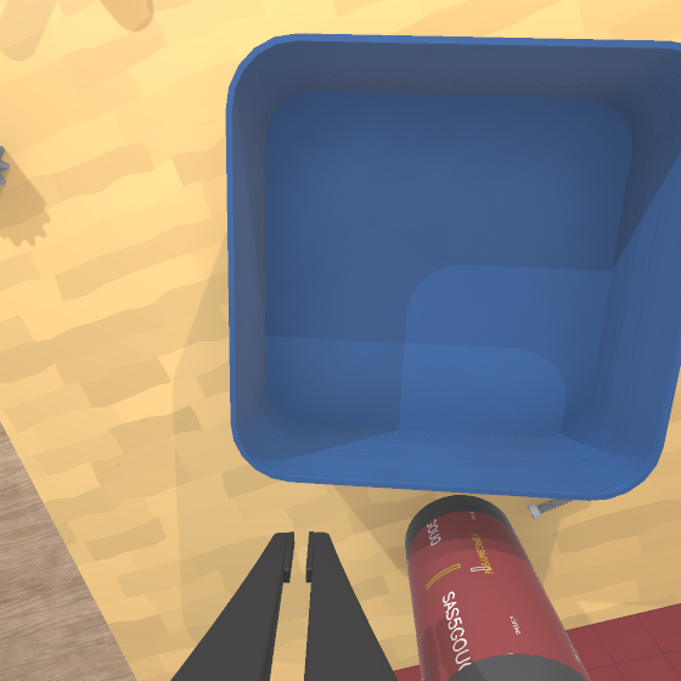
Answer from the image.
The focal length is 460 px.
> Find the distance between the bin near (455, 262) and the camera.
approx. 21.5cm
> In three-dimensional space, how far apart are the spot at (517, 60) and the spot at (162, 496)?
approx. 26.1cm
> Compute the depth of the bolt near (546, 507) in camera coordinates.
approx. 23.7cm
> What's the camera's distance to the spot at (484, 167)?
approx. 20.5cm
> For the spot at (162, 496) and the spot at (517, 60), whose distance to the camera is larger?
the spot at (162, 496)
